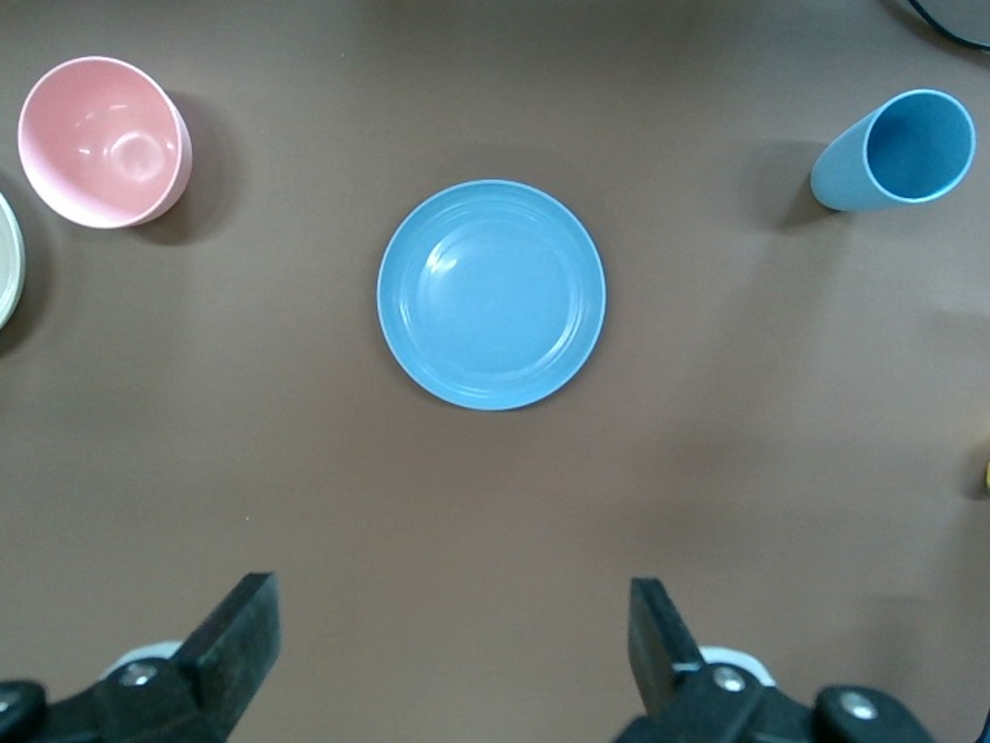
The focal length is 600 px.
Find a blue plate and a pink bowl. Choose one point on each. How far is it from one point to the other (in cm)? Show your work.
Blue plate: at (489, 277), depth: about 54.0 cm
Pink bowl: at (104, 146), depth: about 52.8 cm
Offset in the image plane: about 36.2 cm
Depth offset = 54.0 - 52.8 = 1.2 cm
Distance = sqrt(offset in the image plane^2 + depth offset^2) = sqrt(36.2^2 + 1.2^2) = 36.2 cm
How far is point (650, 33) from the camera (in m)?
0.52
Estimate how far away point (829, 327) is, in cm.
54.3
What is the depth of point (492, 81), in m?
0.53
